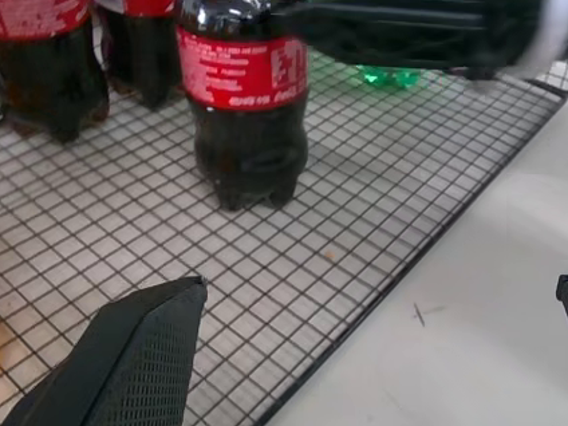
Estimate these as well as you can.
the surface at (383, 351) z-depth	23.3 centimetres
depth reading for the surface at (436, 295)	25.7 centimetres
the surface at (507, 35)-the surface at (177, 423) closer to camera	the surface at (177, 423)
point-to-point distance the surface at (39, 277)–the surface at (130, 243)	4.5 centimetres
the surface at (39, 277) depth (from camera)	26.2 centimetres
